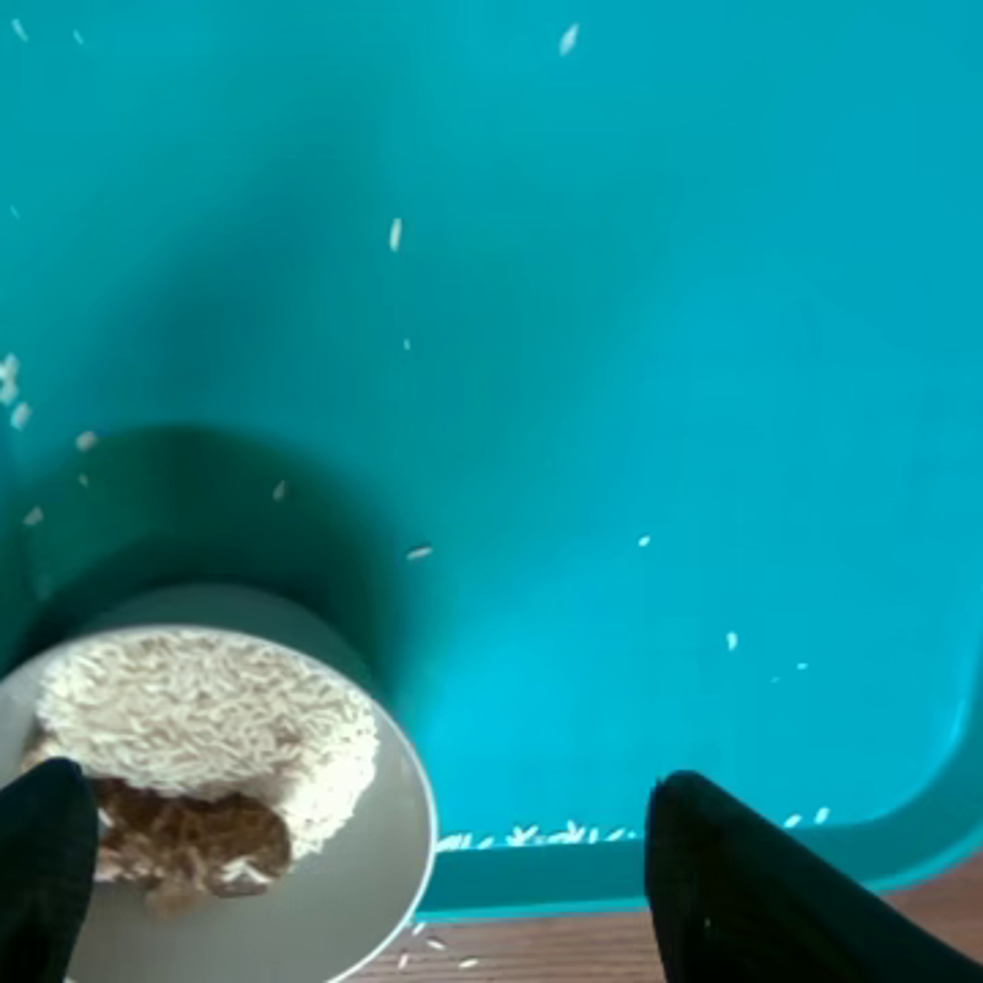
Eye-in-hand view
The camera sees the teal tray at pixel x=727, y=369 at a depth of 23 centimetres.
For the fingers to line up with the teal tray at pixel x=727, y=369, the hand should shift 9 centimetres right.
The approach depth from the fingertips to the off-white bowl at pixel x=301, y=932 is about 10 centimetres.
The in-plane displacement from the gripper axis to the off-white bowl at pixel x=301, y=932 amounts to 2 centimetres left and 15 centimetres down.
